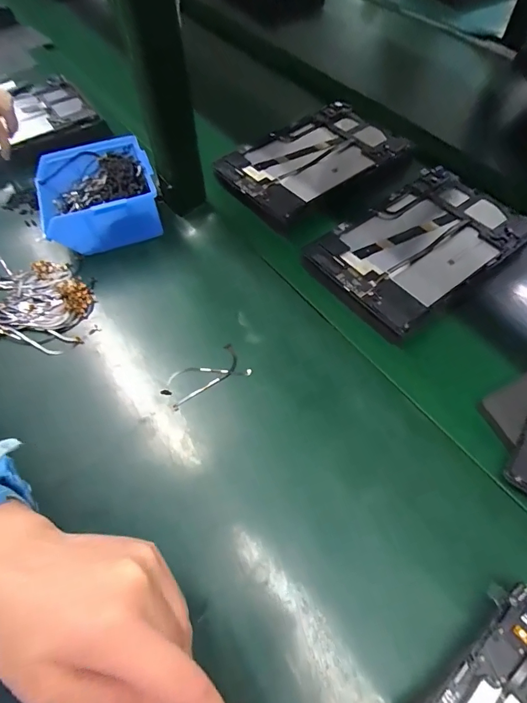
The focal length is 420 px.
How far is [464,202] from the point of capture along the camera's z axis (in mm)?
527

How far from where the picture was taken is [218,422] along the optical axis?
43.4cm

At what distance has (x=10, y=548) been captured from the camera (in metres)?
0.210

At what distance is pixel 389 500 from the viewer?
419mm

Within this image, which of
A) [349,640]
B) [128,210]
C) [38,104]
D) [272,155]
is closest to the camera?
[349,640]

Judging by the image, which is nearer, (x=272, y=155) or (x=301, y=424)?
(x=301, y=424)

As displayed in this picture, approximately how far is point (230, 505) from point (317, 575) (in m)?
0.110

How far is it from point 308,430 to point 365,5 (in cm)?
127.8

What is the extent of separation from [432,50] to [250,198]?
40.08 inches

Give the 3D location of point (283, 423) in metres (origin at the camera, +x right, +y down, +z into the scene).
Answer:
(0.020, 0.075, 0.438)

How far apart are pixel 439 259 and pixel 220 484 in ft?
1.122

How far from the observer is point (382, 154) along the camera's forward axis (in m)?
0.572

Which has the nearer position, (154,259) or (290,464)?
(290,464)

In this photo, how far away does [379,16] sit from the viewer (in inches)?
48.31

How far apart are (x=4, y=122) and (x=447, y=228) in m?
0.592

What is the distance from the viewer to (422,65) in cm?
122.7

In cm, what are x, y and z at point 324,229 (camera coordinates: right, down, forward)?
(7.4, -14.7, 50.7)

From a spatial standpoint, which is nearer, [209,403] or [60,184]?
[209,403]

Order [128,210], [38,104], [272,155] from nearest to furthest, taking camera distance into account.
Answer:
[128,210] → [272,155] → [38,104]

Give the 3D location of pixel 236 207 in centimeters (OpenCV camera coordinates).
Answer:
(-3.4, -18.3, 53.5)

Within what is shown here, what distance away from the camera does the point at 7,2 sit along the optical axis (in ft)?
3.026

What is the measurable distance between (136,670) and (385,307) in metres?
0.359

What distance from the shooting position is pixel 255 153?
59.2 centimetres
